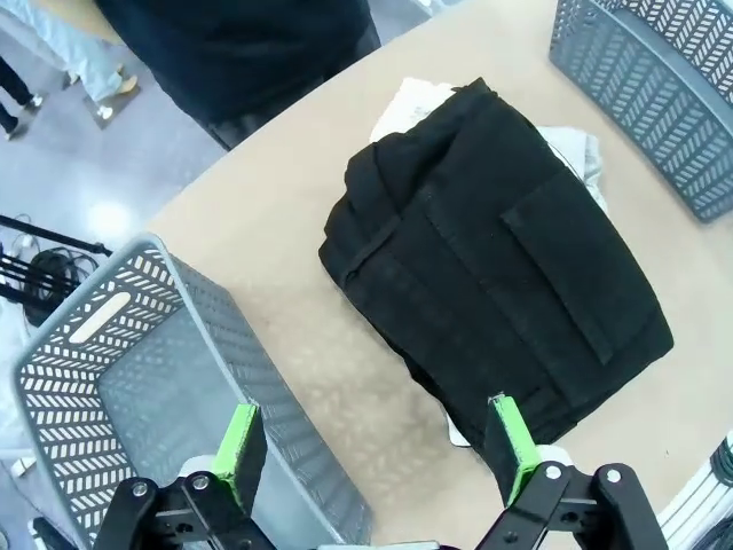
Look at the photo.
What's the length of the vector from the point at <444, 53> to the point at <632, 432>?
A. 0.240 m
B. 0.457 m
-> B. 0.457 m
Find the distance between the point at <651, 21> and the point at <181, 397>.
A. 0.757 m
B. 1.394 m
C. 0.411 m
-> A. 0.757 m
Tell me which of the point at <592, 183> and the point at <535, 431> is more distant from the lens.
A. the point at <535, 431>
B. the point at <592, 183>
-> B. the point at <592, 183>
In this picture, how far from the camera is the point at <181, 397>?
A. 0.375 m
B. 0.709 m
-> A. 0.375 m
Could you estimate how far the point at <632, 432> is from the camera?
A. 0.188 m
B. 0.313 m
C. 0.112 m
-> B. 0.313 m
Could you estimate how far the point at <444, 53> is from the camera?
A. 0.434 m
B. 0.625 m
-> A. 0.434 m
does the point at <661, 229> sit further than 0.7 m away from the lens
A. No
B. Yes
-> A. No
